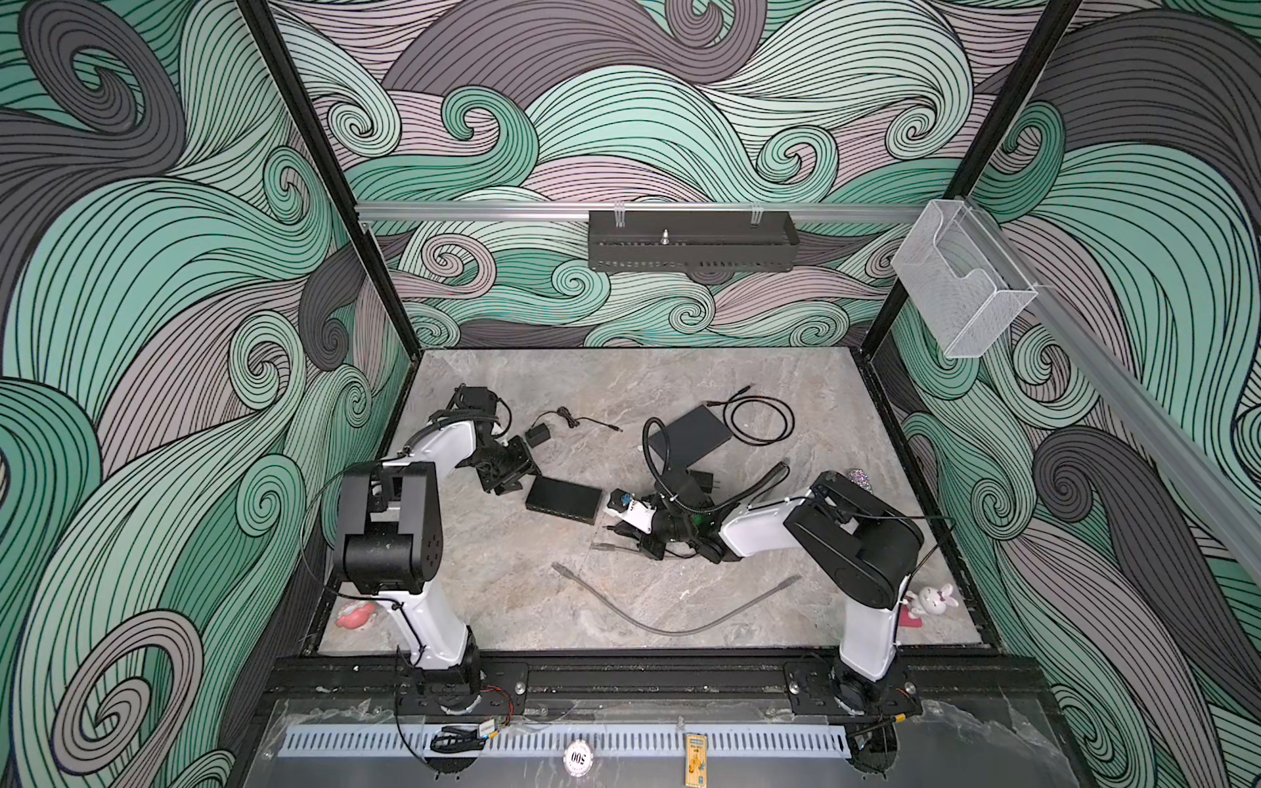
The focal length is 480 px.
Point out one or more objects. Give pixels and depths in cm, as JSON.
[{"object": "coiled black cable", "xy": [730, 405], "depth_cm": 113.2}, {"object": "white slotted cable duct", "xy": [815, 737], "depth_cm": 71.2}, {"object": "black base mounting rail", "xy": [287, 679], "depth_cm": 76.7}]
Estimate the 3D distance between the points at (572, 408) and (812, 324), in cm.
66.4
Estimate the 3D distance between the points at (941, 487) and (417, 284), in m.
1.27
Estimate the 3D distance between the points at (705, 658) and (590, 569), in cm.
24.3
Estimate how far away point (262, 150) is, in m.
0.76
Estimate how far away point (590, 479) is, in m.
1.00
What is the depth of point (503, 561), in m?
0.89
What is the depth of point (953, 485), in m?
0.98
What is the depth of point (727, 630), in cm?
81.0
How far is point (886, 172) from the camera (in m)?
0.95
